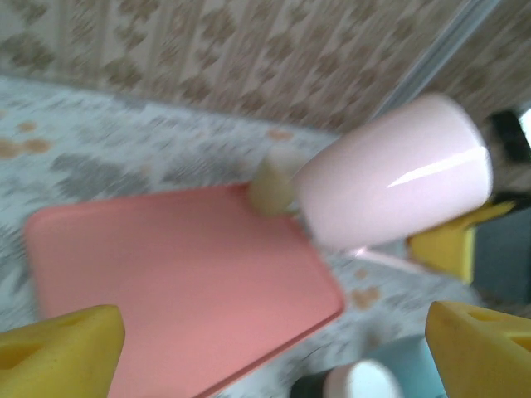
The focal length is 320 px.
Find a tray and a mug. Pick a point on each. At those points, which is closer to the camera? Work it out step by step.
Tray: at (167, 283), depth ≈ 39.5 cm
Mug: at (390, 183), depth ≈ 17.7 cm
Comparison: 17.7 < 39.5
Closer: mug
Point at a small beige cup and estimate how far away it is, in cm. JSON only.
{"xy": [274, 183], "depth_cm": 49.0}
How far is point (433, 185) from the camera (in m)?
0.17
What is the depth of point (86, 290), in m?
0.35
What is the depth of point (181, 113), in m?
0.63
